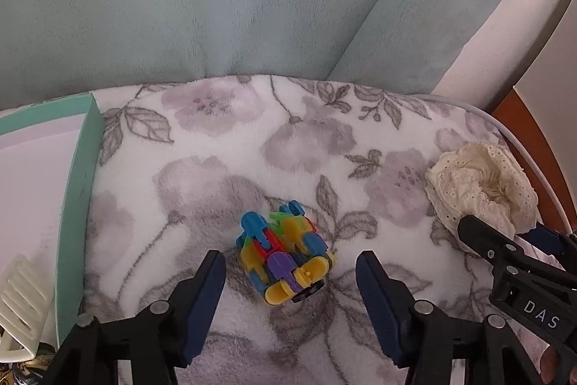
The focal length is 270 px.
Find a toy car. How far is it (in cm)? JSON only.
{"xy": [286, 260], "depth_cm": 10.2}
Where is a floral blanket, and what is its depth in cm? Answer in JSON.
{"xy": [288, 377], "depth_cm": 10.3}
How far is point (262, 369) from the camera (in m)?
0.103
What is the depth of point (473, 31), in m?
0.171
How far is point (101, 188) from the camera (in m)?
0.135
